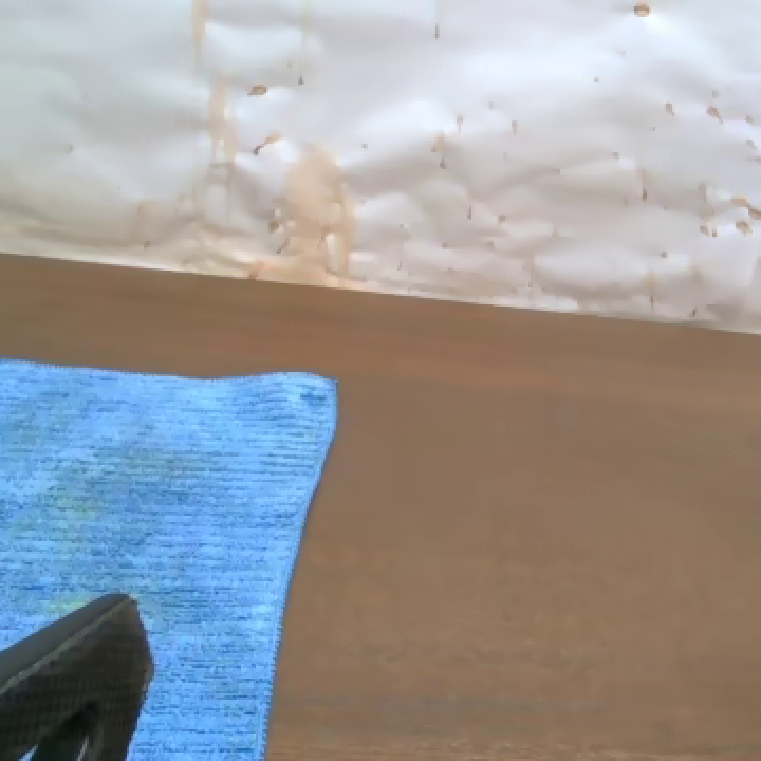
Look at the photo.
- Need depth of the cloth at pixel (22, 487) from the camera.
- 35.0 centimeters
- How far left or right should I steer the arm to line up with the cloth?
- left by 24.0 centimeters
